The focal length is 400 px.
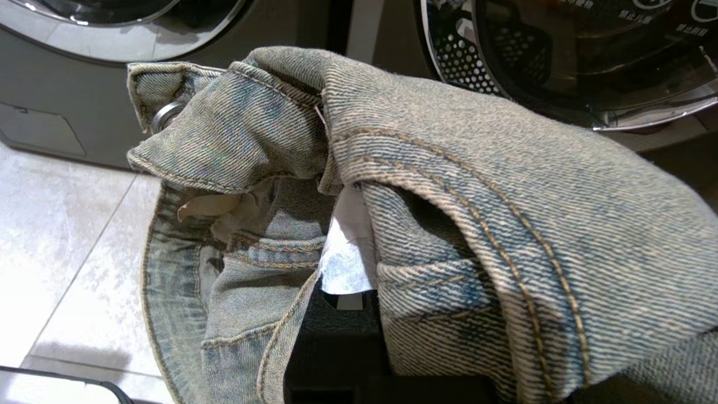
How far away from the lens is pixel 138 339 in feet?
2.17

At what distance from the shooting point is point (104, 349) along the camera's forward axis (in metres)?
0.64

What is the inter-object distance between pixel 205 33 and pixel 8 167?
22.74 inches

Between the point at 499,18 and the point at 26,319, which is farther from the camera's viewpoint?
the point at 26,319

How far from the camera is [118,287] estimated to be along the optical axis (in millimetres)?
702

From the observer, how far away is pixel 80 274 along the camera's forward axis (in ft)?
2.31

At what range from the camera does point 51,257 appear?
714 millimetres

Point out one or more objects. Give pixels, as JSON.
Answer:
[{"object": "jeans", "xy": [456, 181]}]

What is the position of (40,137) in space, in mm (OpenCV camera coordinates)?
(-625, -127, 772)

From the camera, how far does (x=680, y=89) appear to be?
53.9 centimetres

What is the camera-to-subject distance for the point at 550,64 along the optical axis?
0.53m

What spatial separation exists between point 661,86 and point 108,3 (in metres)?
0.77

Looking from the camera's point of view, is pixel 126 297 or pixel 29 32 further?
pixel 126 297

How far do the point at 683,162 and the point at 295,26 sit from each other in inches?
25.79

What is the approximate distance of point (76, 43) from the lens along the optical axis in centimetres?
57.9

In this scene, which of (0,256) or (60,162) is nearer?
(0,256)

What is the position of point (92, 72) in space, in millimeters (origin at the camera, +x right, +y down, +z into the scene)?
(-425, -207, 629)

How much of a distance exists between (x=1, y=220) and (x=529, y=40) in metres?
0.95
